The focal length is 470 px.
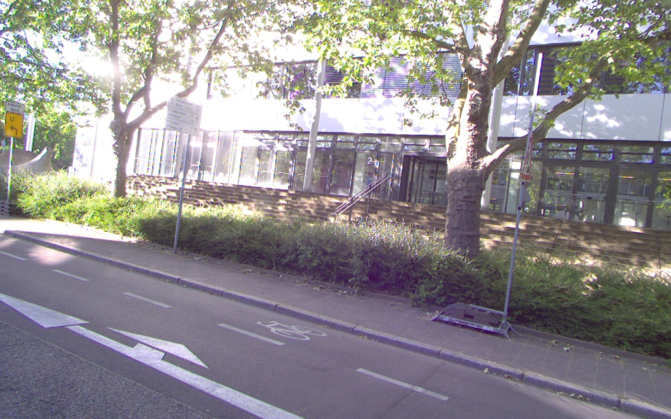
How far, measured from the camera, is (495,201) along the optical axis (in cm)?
2048

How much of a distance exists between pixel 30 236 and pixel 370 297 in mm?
8432

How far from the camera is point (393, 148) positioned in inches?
1106

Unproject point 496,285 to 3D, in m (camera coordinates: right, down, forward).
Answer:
(2.77, 1.26, 8.29)

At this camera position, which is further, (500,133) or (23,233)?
(500,133)

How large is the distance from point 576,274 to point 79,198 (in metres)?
14.2

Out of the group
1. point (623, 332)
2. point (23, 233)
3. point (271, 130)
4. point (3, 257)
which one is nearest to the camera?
point (623, 332)

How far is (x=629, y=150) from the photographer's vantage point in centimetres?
2236

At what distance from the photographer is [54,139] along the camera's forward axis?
5406 cm

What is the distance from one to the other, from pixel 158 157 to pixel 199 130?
23.0 metres

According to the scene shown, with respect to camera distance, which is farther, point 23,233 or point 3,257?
point 23,233

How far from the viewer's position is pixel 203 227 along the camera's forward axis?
11.6 metres

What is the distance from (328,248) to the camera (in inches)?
378

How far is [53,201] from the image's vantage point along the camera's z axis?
14.2 m

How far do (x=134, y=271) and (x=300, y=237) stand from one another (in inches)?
130

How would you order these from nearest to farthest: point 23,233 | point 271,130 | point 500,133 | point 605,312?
point 605,312 < point 23,233 < point 500,133 < point 271,130

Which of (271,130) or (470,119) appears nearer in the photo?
(470,119)

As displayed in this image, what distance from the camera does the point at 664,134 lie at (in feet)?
57.8

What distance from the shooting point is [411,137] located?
74.1 feet

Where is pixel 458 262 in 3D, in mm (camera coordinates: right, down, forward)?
(2144, 891, 8375)

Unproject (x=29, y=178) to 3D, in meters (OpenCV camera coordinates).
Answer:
(-10.07, -0.97, 15.22)

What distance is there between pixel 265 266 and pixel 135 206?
17.7 feet

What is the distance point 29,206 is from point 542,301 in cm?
1459
